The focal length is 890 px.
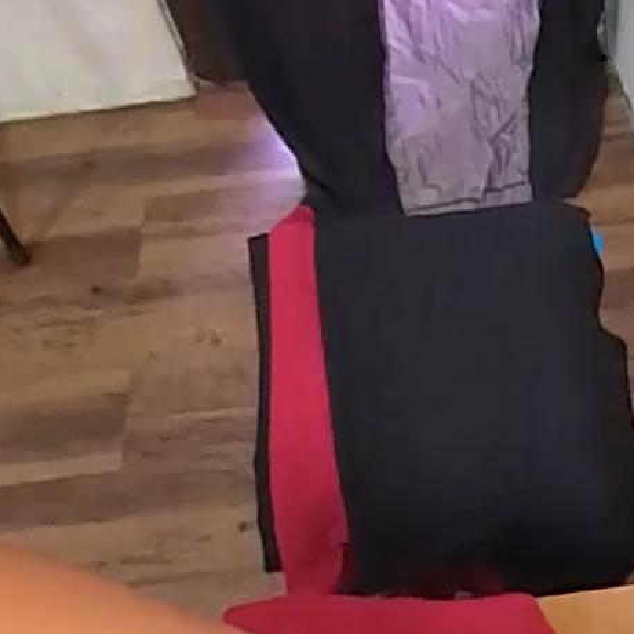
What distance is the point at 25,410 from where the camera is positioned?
5.390ft

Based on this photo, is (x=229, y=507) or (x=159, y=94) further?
(x=159, y=94)

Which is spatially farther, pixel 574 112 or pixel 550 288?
pixel 574 112

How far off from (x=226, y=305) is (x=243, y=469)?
314 millimetres

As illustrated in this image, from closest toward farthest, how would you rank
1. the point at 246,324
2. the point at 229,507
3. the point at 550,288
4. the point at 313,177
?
the point at 550,288 → the point at 229,507 → the point at 246,324 → the point at 313,177

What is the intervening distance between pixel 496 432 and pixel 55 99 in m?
1.316

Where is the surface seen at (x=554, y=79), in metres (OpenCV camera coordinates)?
(0.493, -0.494, 1.773)

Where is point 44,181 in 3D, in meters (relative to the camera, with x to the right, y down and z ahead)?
(-0.562, -0.288, 1.931)

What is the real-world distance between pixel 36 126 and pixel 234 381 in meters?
0.794

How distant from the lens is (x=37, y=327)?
1.698 metres

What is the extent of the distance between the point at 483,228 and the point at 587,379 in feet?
0.665

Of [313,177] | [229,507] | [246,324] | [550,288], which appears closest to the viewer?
[550,288]

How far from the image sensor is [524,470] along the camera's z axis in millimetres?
945

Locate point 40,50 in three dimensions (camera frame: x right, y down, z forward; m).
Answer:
(-0.540, -0.529, 1.800)

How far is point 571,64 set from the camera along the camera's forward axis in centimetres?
175.6

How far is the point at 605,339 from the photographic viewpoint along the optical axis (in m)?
0.939

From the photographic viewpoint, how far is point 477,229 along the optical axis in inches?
38.64

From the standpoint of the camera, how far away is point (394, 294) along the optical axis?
0.999 metres

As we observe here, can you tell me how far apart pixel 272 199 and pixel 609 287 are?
2.207 ft

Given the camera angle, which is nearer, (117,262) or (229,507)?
(229,507)

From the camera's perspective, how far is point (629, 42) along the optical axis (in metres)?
1.723

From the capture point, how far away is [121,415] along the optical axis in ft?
5.237

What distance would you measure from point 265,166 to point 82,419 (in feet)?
1.914
